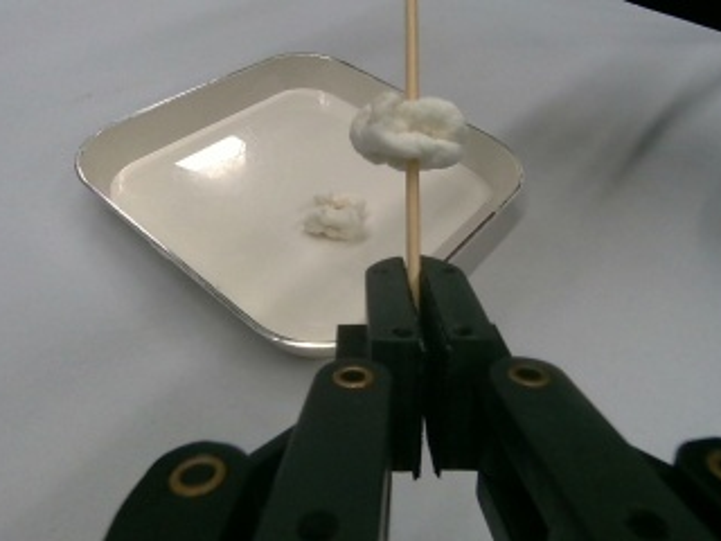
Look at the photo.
Input: What's the spatial distance between the spot at (442, 86) and the spot at (95, 152) (m)?
Output: 0.200 meters
Input: How far is the spot at (708, 402) located from the spot at (510, 413) (m)?
Output: 0.153 meters
Input: Guess how far the spot at (442, 86) is from the lens. Report lengths in m.
Output: 0.301 meters
